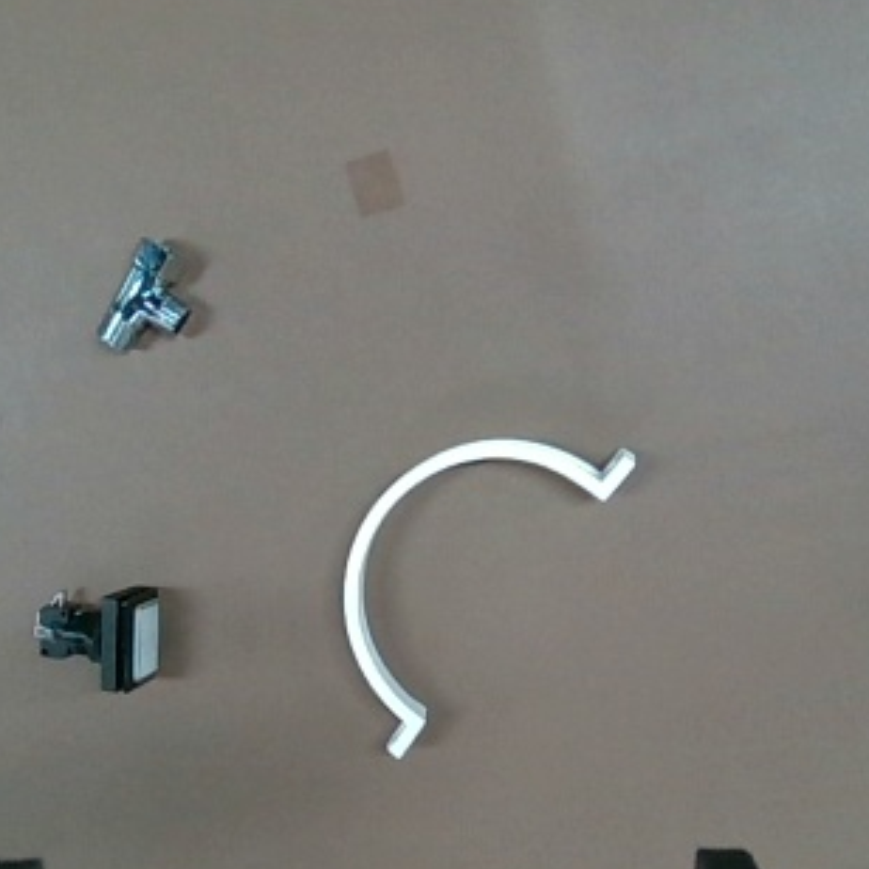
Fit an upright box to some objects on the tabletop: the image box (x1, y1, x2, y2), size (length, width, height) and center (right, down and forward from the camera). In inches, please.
white curved plastic hook: [341, 437, 638, 759]; [7.7, 3.6, 0.8]; [0.3, 2.5, 22.3] in

